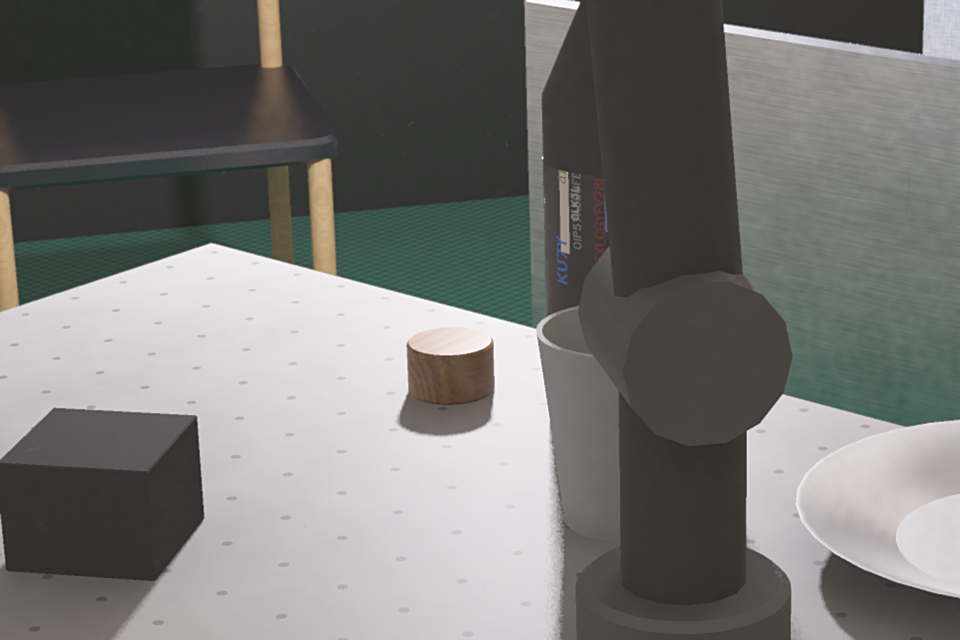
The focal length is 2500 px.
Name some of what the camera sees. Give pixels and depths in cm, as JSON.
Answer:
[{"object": "cylinder", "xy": [450, 365], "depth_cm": 143.4}]

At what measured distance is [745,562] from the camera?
1.122 metres

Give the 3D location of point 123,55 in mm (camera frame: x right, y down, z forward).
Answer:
(-585, -434, 4100)

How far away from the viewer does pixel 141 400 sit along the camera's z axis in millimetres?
1466

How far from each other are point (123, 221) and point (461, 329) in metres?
2.782

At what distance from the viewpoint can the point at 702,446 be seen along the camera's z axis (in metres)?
1.082

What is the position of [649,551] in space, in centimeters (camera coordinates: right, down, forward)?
(7.5, 10.2, 110.3)

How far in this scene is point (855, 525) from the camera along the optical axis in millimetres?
1239

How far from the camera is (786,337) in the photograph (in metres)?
1.060

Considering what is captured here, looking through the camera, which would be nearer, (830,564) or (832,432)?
(830,564)

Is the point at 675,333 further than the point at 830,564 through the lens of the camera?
No

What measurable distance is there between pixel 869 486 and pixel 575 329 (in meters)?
0.171

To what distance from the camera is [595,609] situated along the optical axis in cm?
111.1

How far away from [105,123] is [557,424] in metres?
1.891

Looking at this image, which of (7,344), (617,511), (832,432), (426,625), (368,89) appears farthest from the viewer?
(368,89)

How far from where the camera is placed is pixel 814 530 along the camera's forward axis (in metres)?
1.204

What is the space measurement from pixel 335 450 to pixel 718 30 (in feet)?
1.432

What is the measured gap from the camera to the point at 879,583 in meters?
1.202
